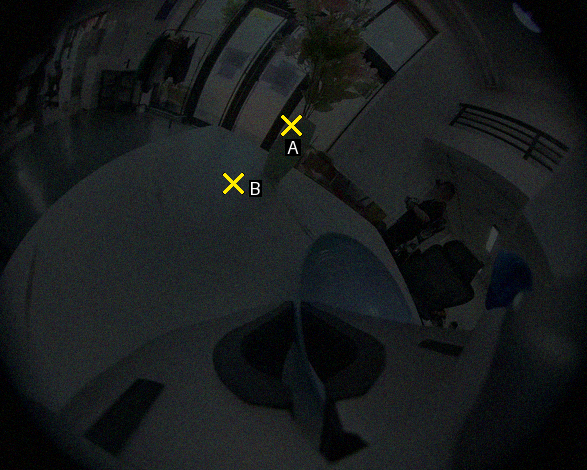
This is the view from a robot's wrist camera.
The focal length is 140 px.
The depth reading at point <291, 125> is 20cm.
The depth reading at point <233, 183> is 19cm.
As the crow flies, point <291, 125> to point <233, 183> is 14cm.
